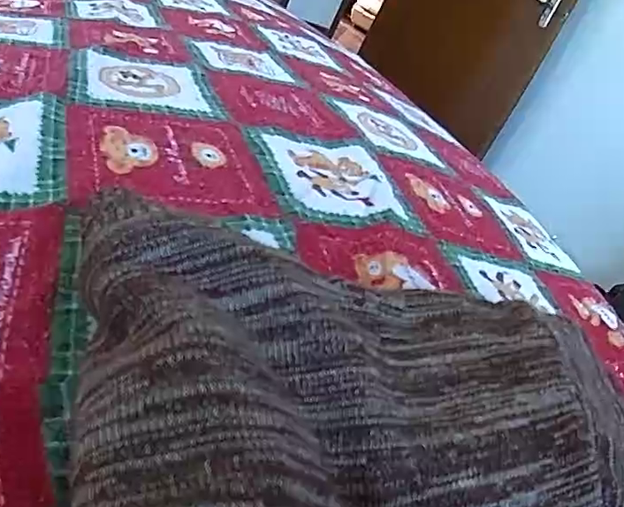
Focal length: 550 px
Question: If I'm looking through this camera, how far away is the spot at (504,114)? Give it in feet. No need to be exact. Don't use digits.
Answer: seven feet

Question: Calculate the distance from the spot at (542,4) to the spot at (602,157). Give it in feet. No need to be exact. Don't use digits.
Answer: two feet

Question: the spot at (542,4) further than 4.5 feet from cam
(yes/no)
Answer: yes

